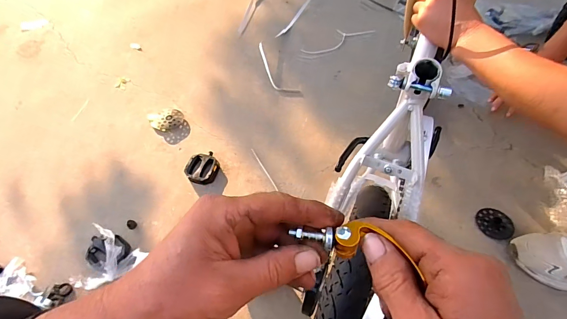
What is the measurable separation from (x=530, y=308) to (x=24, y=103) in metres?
1.354

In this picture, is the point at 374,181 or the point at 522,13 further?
the point at 522,13

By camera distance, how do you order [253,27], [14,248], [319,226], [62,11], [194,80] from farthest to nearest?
[62,11], [253,27], [194,80], [14,248], [319,226]

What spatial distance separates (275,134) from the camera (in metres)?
0.890

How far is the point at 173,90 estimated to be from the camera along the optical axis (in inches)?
39.47

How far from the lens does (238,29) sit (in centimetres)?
114.1

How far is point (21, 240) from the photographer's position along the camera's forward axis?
727 mm

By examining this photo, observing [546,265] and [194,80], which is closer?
[546,265]

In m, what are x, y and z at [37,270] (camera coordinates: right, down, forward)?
(-0.509, 0.229, 0.691)

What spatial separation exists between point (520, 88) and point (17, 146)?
1093 mm

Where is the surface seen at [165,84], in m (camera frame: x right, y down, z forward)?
(-0.358, -0.227, 1.014)

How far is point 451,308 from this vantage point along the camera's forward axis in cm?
16.9

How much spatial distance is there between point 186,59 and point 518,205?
995 millimetres

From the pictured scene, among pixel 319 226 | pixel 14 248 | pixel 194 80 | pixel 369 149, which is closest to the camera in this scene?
pixel 319 226

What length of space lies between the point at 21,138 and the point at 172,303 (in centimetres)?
95.5

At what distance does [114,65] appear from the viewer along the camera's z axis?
3.439ft

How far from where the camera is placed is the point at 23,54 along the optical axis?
1.113m

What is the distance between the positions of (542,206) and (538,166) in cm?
10.2

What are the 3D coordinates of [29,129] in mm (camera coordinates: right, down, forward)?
(-692, -82, 909)

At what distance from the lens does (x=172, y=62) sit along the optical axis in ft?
3.484

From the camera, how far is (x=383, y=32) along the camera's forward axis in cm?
107.1

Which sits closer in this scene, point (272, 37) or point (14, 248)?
point (14, 248)

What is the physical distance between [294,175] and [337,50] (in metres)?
0.479
